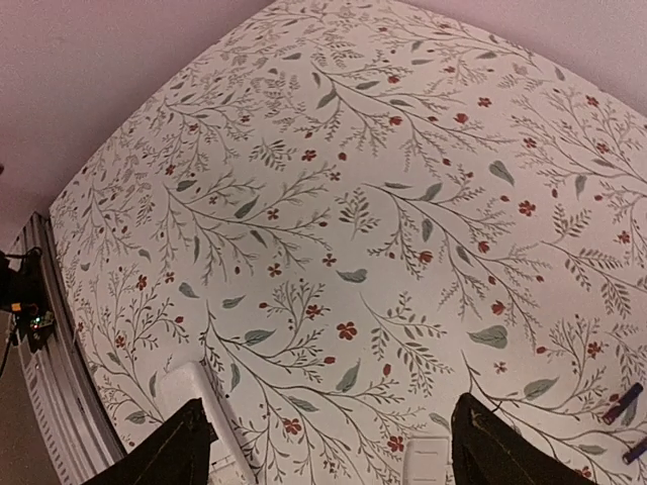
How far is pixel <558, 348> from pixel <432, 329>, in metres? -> Around 0.111 metres.
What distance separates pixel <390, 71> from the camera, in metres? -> Around 0.403 metres.
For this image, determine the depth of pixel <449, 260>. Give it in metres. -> Around 0.286 metres.
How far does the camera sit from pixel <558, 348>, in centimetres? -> Around 22.8 centimetres.
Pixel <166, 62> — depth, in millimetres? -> Around 578 millimetres.
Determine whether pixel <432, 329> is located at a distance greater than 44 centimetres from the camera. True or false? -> False.
